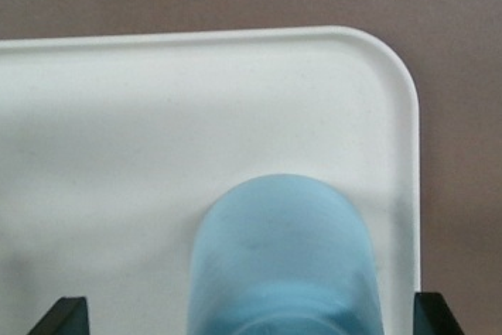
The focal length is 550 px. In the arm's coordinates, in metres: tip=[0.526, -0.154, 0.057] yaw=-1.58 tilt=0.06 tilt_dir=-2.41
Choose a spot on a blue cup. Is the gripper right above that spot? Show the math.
Blue cup: pixel (284, 320)
Spot straight below the gripper: (254, 305)
Offset right in the image ≈ 0.009 m
Offset up in the image ≈ 0.009 m, after correcting for the viewing angle (in raw pixels, the point is below the landing spot)
Image right, in the arm's axes = (cos(yaw), sin(yaw)) = (cos(-1.58), sin(-1.58)) = (-0.009, -1.000)
Image up, in the arm's axes = (-sin(yaw), cos(yaw)) = (1.000, -0.009)
Move = offset right * image right + offset up * image up = 0.009 * (-0.009, -1.000) + 0.009 * (1.000, -0.009) = (0.009, -0.009) m
Goal = tip + move = (0.526, -0.154) + (0.009, -0.009) = (0.535, -0.163) m
Length of the move = sqrt(0.009^2 + (-0.009)^2) = 0.013 m
Lined up (within 0.02 m)? 0.013 < 0.02, so yes
